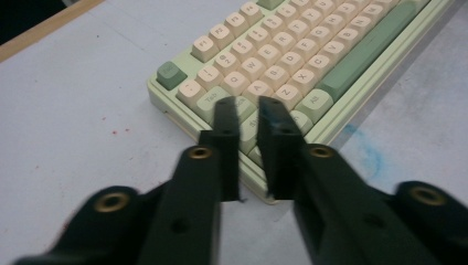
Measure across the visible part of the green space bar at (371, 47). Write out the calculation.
Real span: about 1.7 cm
Endpoints: (362, 39), (378, 54)
Span in pixels = sqrt((378 - 362)^2 + (54 - 39)^2) = 22 px
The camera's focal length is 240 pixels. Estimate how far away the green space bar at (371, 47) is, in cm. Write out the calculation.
Distance = focal length * real span / span in pixels = 240 * 1.7 / 22 = 18.5 cm
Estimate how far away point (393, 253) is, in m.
0.05
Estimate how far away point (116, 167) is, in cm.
19.4
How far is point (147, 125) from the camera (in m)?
0.21
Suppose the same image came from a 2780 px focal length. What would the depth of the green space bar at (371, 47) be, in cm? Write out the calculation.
Distance = focal length * real span / span in pixels = 2780 * 1.7 / 22 = 214.8 cm
